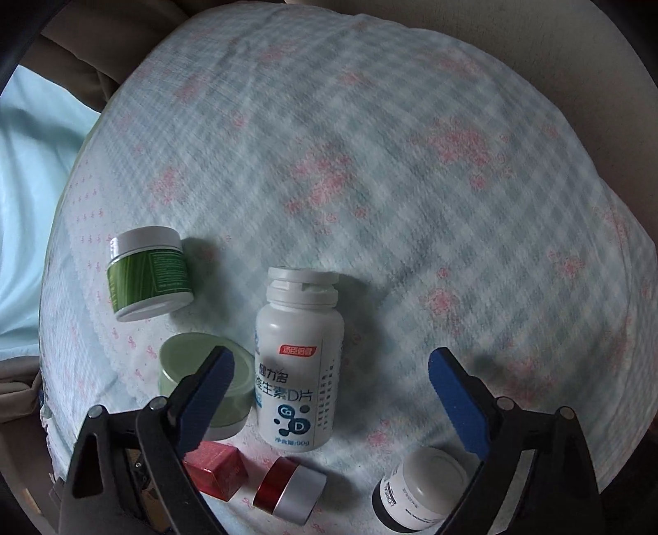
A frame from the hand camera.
Q: Suppose another picture is butted against this photo's right edge. Is the red carton seen at (216, 468) nearer that shared border than the opposite edge?
A: no
Q: Would the red carton seen at (216, 468) get closer to the centre if the camera's view shifted right?
A: no
